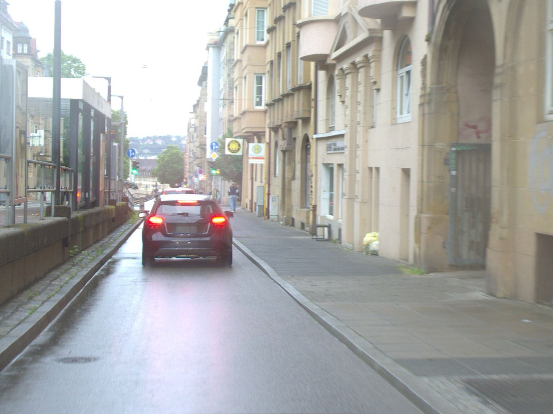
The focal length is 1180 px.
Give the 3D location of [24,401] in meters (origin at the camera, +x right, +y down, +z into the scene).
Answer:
(-1.87, 1.43, 8.78)

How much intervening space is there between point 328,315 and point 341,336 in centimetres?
232

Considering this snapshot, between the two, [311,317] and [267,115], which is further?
[267,115]

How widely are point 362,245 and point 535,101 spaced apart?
14587mm

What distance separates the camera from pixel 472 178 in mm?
19968

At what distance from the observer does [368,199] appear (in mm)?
27475

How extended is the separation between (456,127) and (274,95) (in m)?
38.7

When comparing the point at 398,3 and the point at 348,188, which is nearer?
the point at 398,3

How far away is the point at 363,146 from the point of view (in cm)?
2936

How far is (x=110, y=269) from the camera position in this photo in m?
22.6

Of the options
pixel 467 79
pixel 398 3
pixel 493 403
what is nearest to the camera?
pixel 493 403

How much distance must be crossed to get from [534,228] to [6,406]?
329 inches

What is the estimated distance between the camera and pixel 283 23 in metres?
52.5

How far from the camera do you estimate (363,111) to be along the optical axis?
1155 inches

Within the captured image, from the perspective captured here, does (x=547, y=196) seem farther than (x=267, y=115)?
No

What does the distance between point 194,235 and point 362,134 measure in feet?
27.2

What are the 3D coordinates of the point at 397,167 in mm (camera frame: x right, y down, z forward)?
(2537, -814, 24701)

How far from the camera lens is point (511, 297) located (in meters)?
15.5

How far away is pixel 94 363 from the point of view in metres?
10.8

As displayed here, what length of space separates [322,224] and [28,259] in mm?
23601

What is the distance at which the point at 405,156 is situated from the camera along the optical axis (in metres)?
23.8

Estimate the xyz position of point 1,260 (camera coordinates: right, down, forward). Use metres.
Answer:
(-2.79, 0.54, 12.04)

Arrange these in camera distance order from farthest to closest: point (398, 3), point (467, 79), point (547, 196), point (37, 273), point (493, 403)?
point (398, 3) → point (467, 79) → point (37, 273) → point (547, 196) → point (493, 403)
